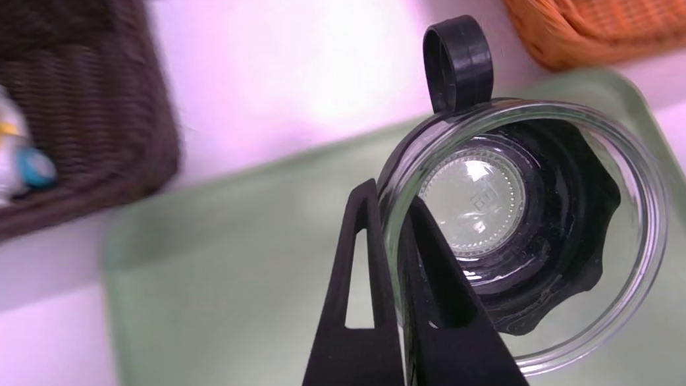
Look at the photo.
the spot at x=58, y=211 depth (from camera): 202mm
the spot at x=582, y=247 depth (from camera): 118mm
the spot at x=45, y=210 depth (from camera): 202mm
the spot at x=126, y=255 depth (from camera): 293mm
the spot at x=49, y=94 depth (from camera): 318mm
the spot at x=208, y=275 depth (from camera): 286mm
